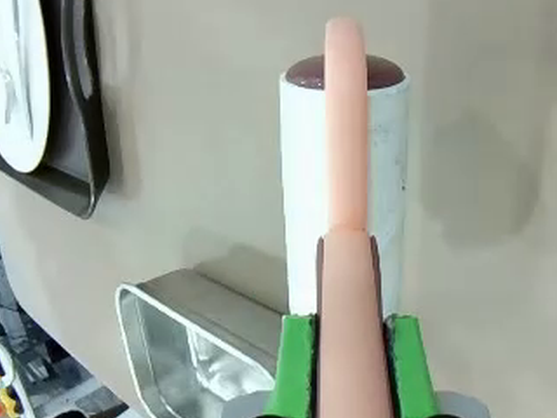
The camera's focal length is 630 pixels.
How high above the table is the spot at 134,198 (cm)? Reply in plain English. Measured up from the table, the spot at 134,198 is at 0.0 cm.
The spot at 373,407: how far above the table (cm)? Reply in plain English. The spot at 373,407 is 15.7 cm above the table.
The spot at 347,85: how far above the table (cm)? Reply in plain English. The spot at 347,85 is 10.3 cm above the table.
